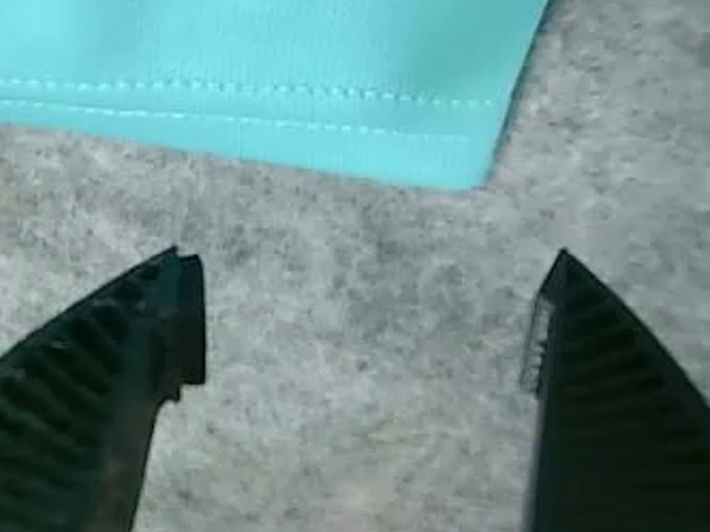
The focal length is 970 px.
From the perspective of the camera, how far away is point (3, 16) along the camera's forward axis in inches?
5.52

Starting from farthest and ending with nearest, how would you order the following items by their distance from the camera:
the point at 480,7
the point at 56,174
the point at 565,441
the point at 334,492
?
the point at 334,492 > the point at 56,174 > the point at 480,7 > the point at 565,441

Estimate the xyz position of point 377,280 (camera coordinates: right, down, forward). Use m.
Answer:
(0.004, 0.003, 0.176)

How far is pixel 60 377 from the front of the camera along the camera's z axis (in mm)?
108

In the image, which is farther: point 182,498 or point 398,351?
point 182,498

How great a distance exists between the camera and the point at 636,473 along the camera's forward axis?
3.68 inches

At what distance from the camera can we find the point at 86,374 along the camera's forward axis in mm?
109

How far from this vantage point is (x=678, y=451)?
96mm

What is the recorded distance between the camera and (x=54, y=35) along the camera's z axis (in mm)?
142

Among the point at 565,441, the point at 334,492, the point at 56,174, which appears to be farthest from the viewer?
the point at 334,492

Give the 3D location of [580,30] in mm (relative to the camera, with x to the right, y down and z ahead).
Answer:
(31, -33, 136)

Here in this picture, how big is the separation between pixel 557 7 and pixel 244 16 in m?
0.04

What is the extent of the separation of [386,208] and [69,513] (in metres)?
0.09

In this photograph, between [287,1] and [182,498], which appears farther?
[182,498]

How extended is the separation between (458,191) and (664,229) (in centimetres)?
3.3

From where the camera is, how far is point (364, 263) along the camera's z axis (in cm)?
17.4

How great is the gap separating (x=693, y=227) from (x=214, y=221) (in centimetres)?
7.8

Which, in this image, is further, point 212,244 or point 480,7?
point 212,244

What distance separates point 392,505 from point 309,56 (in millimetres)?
126

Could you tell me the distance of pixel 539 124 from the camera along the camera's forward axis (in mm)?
148

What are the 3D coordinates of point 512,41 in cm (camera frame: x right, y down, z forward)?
(2.2, -3.2, 13.7)

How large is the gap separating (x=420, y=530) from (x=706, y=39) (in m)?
0.14

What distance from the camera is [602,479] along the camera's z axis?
0.09 metres
